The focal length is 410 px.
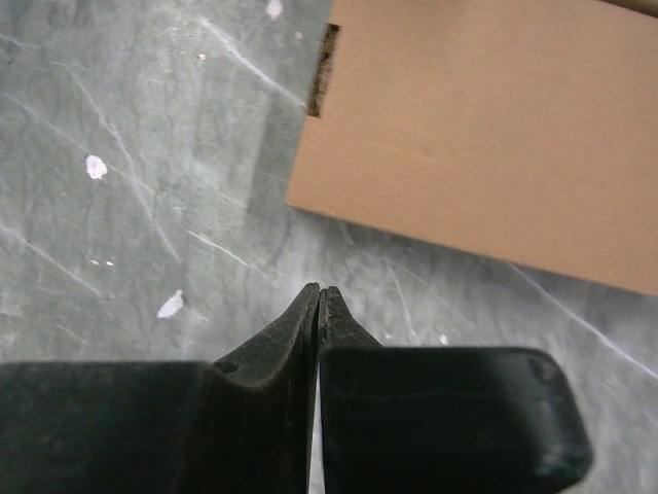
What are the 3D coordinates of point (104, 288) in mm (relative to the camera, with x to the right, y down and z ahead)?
(-109, 21, 187)

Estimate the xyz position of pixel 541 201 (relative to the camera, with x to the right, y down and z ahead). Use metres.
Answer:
(0.071, -0.015, 0.139)

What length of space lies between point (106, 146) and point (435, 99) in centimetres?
14.4

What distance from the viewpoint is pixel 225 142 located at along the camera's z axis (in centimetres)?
18.2

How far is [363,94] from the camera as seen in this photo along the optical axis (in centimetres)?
13.2

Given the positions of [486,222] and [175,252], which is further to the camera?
[175,252]

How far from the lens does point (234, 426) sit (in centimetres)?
4.8

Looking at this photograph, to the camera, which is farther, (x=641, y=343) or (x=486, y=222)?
(x=641, y=343)

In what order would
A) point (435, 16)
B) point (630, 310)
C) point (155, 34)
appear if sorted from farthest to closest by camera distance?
point (630, 310) > point (155, 34) > point (435, 16)

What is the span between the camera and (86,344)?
0.190m

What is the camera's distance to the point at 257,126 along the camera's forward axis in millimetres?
182

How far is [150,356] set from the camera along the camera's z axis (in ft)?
0.630

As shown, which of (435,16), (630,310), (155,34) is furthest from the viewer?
(630,310)

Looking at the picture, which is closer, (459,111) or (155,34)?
(459,111)

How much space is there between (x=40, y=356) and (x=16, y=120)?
0.109m

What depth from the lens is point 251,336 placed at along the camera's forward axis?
0.193 meters

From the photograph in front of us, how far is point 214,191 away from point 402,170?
0.092 metres

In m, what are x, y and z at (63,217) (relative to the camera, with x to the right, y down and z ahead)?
(-0.125, -0.012, 0.183)

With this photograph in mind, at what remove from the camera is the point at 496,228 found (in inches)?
5.48

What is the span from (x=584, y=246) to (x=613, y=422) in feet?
0.415

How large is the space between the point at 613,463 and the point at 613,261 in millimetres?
137

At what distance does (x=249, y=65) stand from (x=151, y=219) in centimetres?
8.3

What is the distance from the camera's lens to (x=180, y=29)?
6.92 inches
